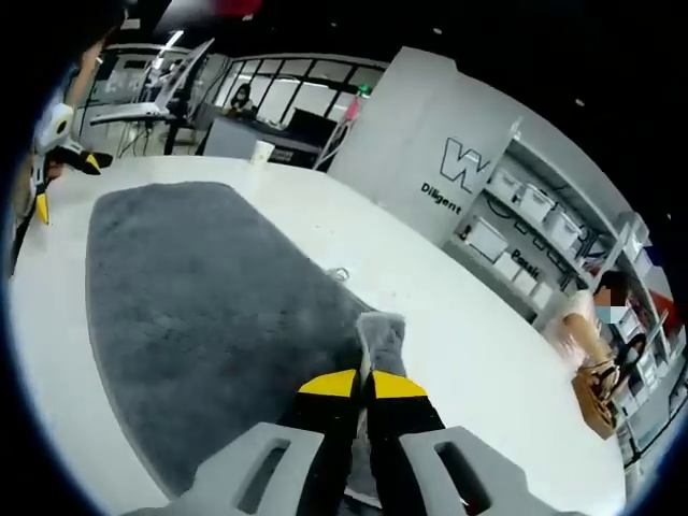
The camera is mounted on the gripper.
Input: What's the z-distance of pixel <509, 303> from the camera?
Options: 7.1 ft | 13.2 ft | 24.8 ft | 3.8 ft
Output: 7.1 ft
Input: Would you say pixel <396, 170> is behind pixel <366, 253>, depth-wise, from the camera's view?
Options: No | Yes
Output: Yes
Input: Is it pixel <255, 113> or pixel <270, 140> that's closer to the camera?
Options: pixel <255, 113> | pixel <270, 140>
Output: pixel <270, 140>
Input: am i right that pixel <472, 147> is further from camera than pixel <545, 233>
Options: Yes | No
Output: Yes
